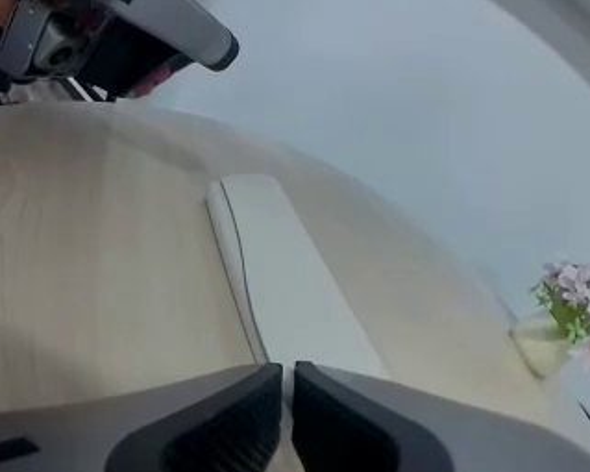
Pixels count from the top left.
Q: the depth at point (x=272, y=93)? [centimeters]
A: approximately 87.2 cm
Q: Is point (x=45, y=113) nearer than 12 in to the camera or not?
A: yes
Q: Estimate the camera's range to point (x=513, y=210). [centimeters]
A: approximately 67.7 cm
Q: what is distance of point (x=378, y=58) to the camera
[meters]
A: approximately 0.705 m
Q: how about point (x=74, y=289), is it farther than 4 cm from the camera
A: yes
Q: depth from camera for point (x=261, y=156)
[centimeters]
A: approximately 33.7 cm
